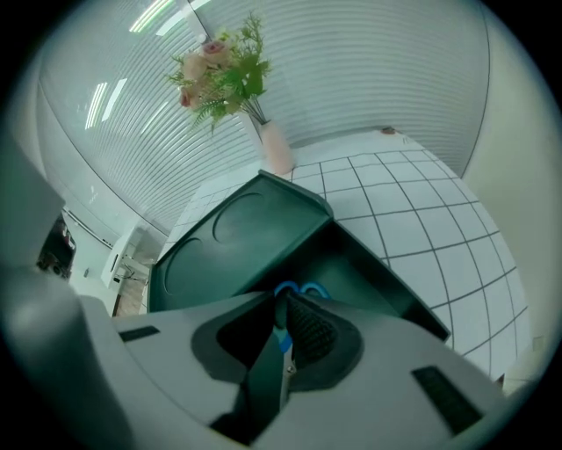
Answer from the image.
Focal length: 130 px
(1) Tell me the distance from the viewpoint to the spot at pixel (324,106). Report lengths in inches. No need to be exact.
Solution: 13 in.
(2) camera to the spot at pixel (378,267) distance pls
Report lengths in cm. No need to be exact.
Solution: 9 cm.
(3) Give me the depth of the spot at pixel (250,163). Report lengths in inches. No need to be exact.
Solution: 18 in.
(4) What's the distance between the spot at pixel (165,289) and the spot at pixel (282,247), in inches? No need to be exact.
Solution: 7 in.
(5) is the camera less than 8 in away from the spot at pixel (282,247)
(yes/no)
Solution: Yes.
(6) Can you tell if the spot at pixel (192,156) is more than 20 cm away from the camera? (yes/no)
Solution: Yes.
